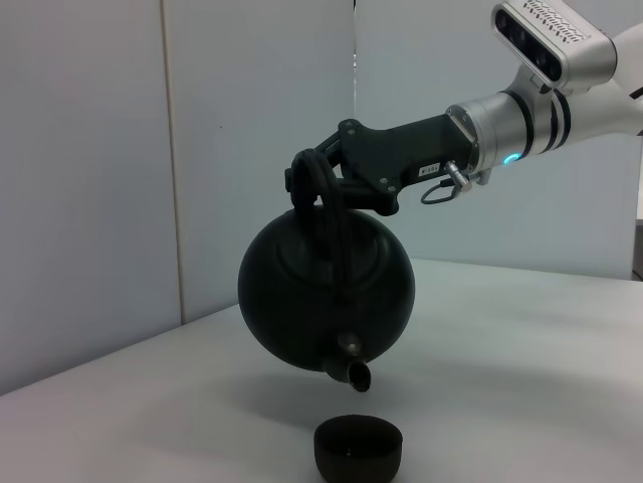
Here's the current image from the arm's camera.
1. depth check: the teapot at [328, 292] vs the light wall at [251, 131], which is farther
light wall
2. Are the camera and the handle at [330, 215] separated by more than 25 cm?
Yes.
3. Looking at this photo, what's the depth of the surface at [373, 30]? In centimetres, please. A rough figure will do. Just the number.
92
4. does the surface at [421, 67] exceed 50 cm in distance from the camera
Yes.
5. Please tell me the depth of the surface at [17, 63] as seen from the camera. In centimetres, please. A rough figure will do. Just the number.
48
6. Measure the light wall at [251, 131] to the teapot at [328, 292], straight line. In centimetres, please. A rough figure will do. Just the number.
40
